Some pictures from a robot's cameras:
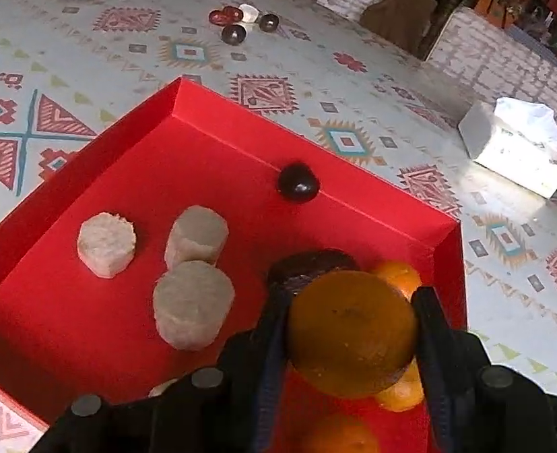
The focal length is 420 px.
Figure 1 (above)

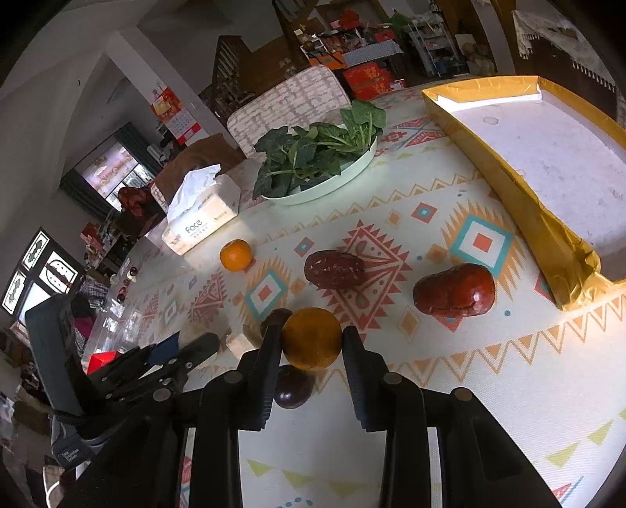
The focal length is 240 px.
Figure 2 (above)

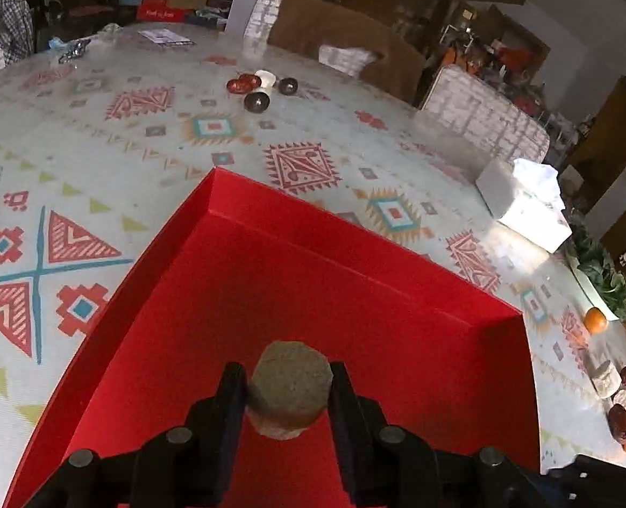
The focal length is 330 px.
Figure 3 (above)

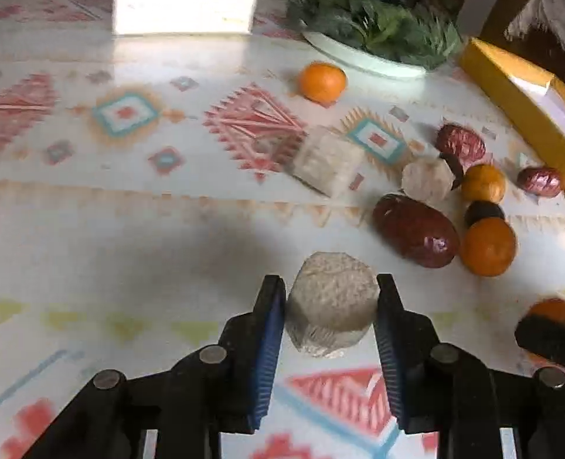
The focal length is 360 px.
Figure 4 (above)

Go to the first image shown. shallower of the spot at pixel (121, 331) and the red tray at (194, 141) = spot at pixel (121, 331)
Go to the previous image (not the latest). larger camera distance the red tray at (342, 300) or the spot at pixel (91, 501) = red tray at (342, 300)
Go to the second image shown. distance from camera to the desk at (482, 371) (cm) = 9
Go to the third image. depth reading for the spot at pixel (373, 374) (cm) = 16
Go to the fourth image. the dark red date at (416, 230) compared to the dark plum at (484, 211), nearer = dark red date
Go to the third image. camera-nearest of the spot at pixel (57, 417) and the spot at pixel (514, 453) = spot at pixel (57, 417)
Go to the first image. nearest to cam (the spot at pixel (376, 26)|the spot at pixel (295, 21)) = spot at pixel (295, 21)
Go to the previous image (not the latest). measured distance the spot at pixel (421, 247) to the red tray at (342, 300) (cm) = 11
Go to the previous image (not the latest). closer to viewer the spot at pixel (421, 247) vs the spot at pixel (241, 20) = spot at pixel (421, 247)
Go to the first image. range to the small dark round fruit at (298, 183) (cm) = 27
